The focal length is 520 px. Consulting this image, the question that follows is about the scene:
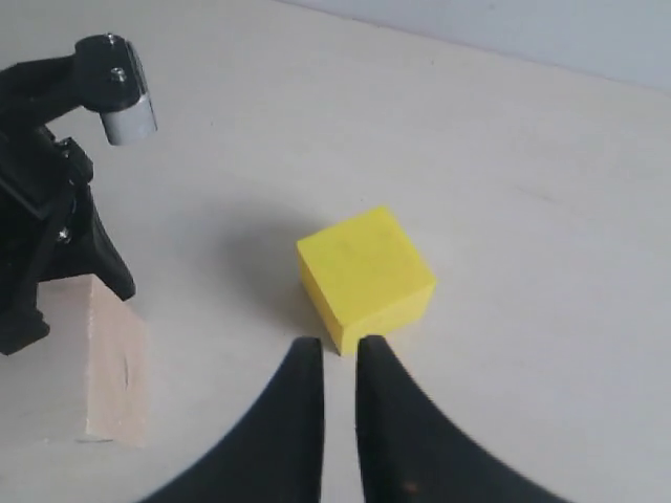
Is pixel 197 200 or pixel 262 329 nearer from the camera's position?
pixel 262 329

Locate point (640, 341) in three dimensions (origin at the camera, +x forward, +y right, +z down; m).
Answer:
(0.334, 0.196, 0.071)

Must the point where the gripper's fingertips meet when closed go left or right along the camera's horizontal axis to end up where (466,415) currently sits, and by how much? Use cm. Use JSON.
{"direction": "right", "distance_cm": 7.8}

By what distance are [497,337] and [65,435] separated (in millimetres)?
249

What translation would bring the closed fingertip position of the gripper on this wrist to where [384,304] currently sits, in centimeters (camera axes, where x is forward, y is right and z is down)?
(16.1, 2.6, 0.7)

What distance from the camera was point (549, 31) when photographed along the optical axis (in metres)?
0.438

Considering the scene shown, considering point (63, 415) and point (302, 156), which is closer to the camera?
point (63, 415)

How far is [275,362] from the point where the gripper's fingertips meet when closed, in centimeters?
21.8

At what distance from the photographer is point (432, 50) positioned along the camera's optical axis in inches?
18.44

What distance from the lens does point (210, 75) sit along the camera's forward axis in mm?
452

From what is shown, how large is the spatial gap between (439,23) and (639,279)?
0.271 metres

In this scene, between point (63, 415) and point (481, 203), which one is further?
point (481, 203)

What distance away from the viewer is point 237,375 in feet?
1.066

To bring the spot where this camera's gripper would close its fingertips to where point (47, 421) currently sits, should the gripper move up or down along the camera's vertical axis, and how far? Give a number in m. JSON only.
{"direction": "down", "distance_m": 0.054}

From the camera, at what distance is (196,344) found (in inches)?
13.18

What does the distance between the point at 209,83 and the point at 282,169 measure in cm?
11.4

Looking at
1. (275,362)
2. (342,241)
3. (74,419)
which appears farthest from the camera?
(275,362)

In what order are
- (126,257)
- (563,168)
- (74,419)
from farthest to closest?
(563,168)
(126,257)
(74,419)

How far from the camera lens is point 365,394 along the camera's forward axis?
9.2 centimetres

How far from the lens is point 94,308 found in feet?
0.883

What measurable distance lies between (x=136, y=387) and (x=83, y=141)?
210 mm

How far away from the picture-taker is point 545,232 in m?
0.374

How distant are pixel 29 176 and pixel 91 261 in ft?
0.232

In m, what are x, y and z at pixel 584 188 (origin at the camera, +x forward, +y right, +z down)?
(0.393, 0.189, -0.032)

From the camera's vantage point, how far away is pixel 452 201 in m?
0.387

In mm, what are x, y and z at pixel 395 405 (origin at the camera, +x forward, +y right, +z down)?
(85, 10, 29)

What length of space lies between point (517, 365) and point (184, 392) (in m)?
0.208
